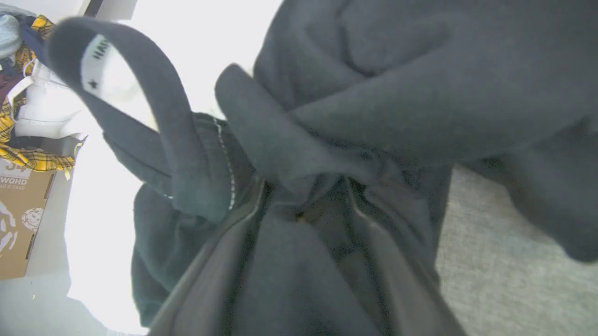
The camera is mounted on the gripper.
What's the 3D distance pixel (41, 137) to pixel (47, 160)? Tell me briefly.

My estimate is 12.3 cm.

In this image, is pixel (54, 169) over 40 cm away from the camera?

Yes.

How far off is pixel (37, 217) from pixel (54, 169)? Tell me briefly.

My estimate is 28.5 cm.

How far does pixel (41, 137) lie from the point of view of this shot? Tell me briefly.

That's 88.3 cm.

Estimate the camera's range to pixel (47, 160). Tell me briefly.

Pixel (47, 160) sits about 84.4 cm away.

